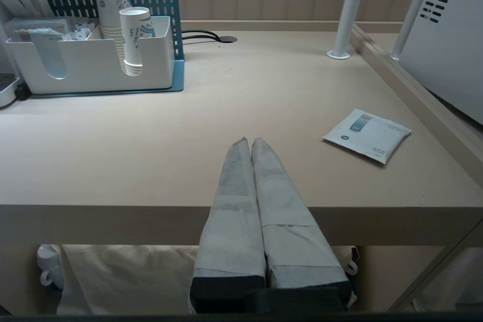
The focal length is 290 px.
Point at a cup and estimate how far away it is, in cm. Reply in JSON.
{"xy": [134, 16], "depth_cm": 49.4}
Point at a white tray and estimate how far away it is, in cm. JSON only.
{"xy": [96, 75], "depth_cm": 54.4}
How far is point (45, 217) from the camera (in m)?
0.381
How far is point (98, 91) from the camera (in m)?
0.571
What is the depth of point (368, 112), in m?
0.520
